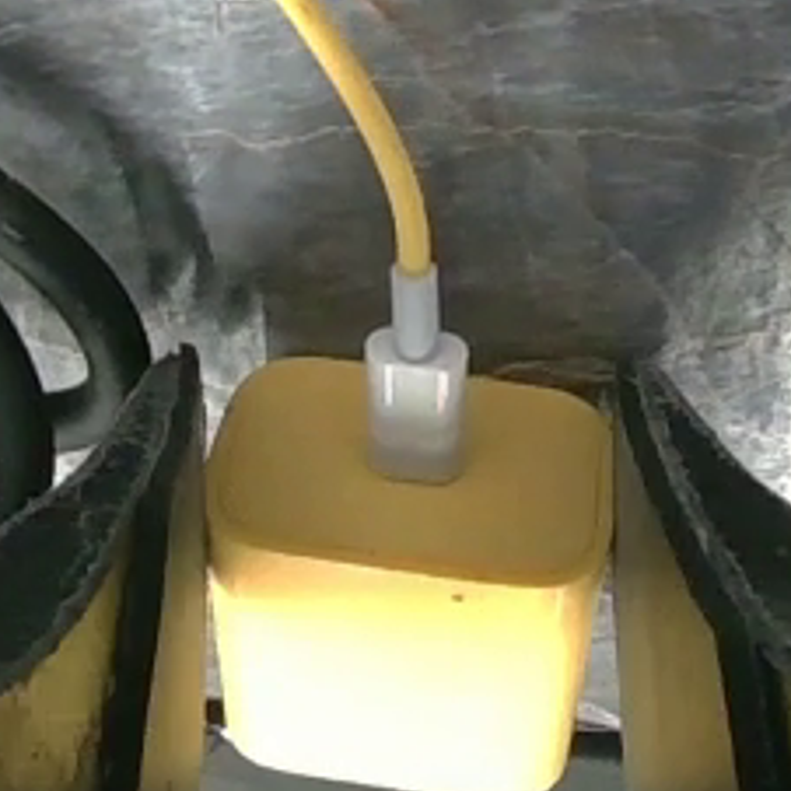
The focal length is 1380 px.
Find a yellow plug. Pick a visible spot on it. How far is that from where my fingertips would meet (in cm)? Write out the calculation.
Where the fingertips would meet: pixel (427, 387), depth ≈ 14.9 cm
Yellow plug: pixel (400, 614), depth ≈ 13.6 cm
Ahead = object depth - fingertip depth = 13.6 - 14.9 = -1.3 cm
Right of the fingertips ≈ -0.3 cm
Down from the fingertips ≈ 2.1 cm
Total distance = √(ahead² + right² + down²) = √((-1.3)² + (-0.3)² + 2.1²) = 2.5 cm
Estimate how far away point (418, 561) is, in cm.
13.3
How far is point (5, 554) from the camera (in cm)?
9.2
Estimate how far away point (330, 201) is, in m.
0.14
